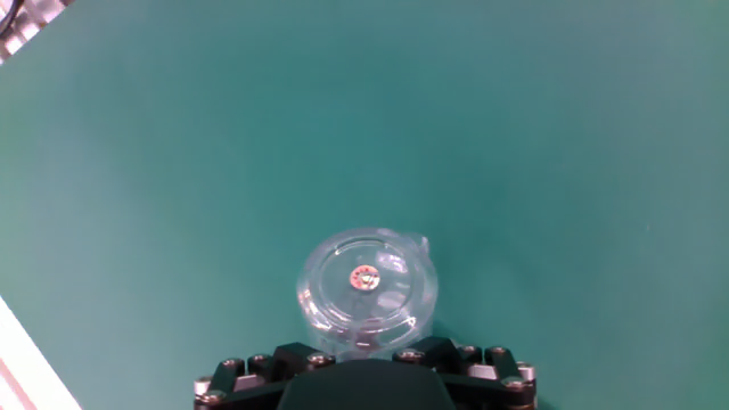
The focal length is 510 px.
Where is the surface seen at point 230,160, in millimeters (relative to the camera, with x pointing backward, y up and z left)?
(-420, 43, 113)

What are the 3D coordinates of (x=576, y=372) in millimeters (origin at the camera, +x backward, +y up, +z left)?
(-392, -122, -158)

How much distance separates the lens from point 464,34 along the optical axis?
0.403 m

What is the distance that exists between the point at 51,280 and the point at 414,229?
306 mm

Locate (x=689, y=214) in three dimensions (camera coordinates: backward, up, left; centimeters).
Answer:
(-38.6, -0.2, -24.0)

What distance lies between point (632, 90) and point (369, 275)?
0.261m

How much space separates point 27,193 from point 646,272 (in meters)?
0.503

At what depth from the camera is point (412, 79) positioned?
0.406 meters

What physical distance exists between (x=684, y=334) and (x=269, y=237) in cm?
32.5

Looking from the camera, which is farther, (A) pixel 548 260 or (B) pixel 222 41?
(B) pixel 222 41

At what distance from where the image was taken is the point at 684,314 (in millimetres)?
385

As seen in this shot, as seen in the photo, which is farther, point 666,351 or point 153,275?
point 153,275

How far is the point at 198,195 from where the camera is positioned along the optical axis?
16.61 inches

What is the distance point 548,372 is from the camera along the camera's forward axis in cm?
39.4

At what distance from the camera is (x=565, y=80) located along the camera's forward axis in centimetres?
39.5

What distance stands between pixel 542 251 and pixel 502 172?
0.068 meters

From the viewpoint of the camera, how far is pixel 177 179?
42.4 cm

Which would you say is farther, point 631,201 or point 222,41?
point 222,41

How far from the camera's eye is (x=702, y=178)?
0.385 meters

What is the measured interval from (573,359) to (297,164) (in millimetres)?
262

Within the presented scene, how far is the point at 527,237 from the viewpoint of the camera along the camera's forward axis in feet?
1.303
